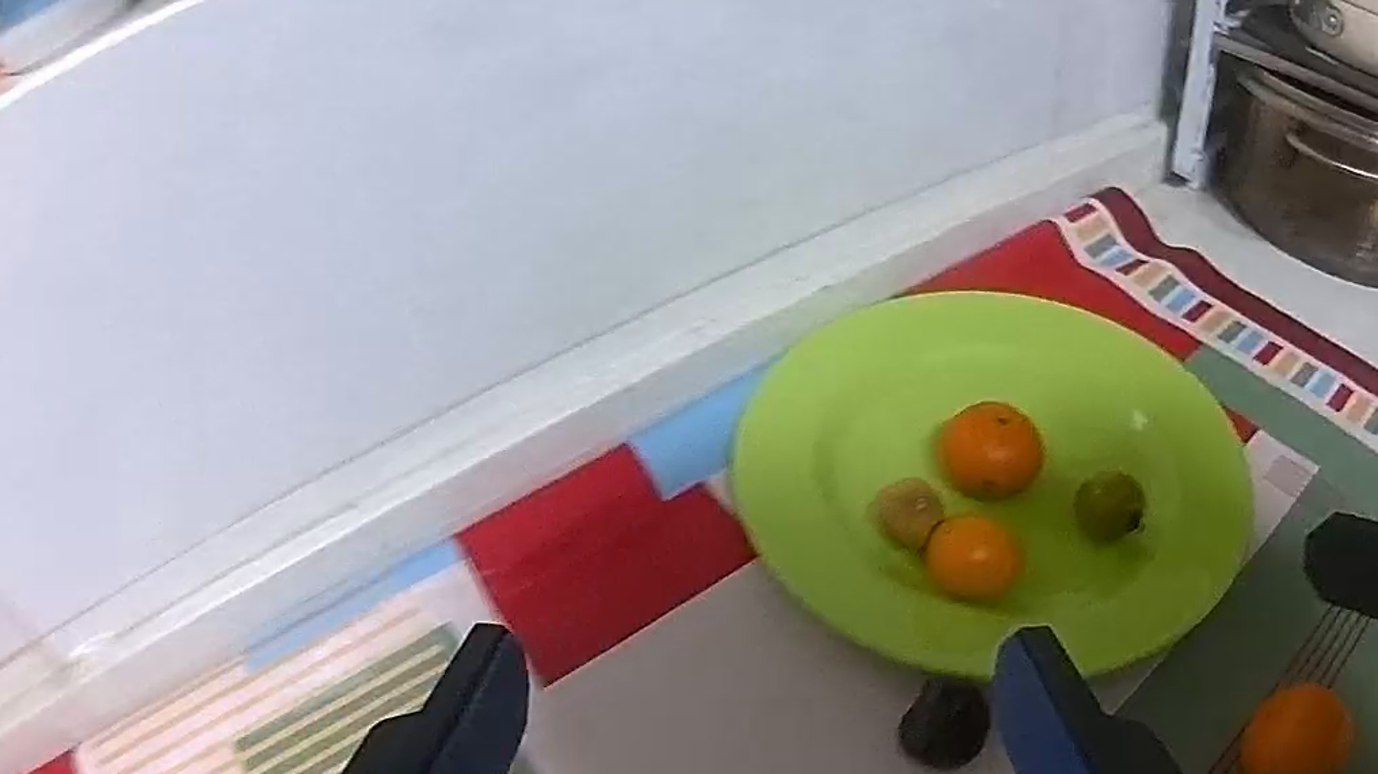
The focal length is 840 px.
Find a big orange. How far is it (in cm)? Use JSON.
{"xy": [985, 449], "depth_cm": 31.3}
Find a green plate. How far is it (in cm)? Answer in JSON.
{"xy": [849, 412], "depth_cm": 36.6}
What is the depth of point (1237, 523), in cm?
28.8
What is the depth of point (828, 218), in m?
0.384
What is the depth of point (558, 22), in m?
0.255
